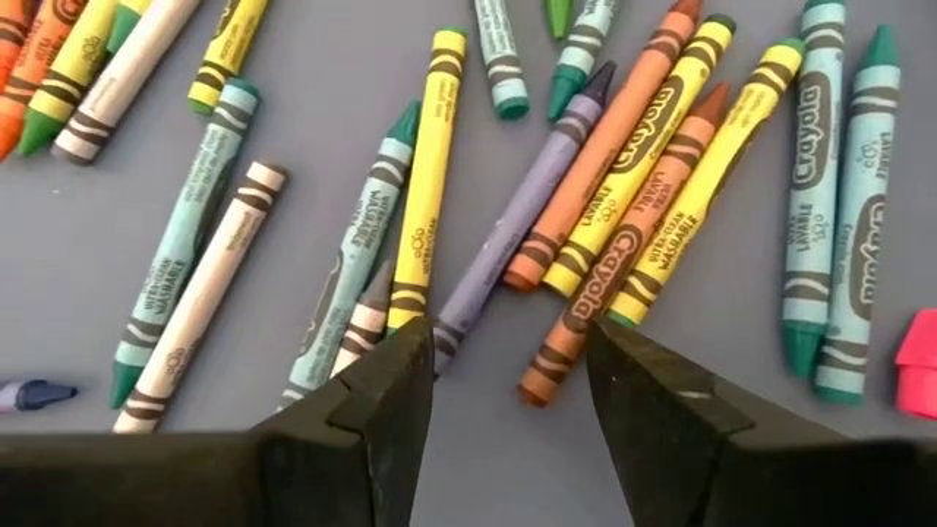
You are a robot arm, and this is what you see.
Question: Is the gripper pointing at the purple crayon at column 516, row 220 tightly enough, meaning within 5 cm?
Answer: Yep

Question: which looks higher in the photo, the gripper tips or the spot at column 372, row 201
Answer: The spot at column 372, row 201

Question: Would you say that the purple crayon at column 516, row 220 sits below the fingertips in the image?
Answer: Nope

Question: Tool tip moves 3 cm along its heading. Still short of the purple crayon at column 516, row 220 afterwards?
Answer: Nope

